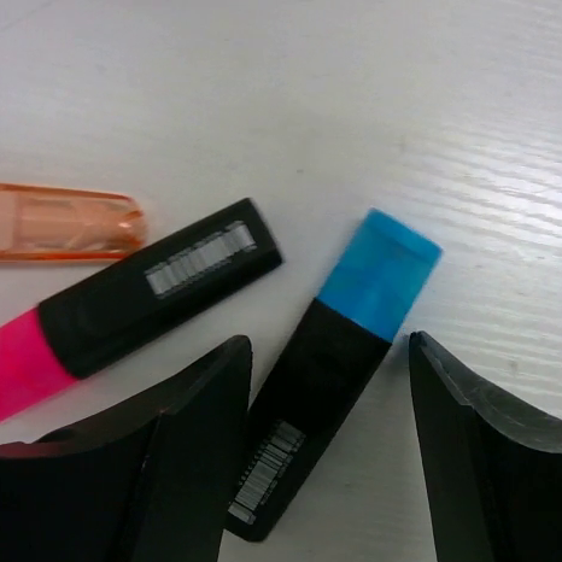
Compute the distance from the fingertips to the translucent orange cap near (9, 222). In cm, please. A rough figure will do. Use a full sentence.
Answer:
The distance from the fingertips to the translucent orange cap is 11 cm.
Test item: indicate whether the pink highlighter near (101, 318) is located left or right of the gripper. Use a full sentence.
Answer:
From the hand's current position, the pink highlighter near (101, 318) is to the left.
How far away does the blue highlighter near (343, 337) sit from the point where this was shot? In cm, please. A rough figure will do. Use a full sentence.
Answer:
Looking through the camera, the blue highlighter near (343, 337) is about 14 cm away.
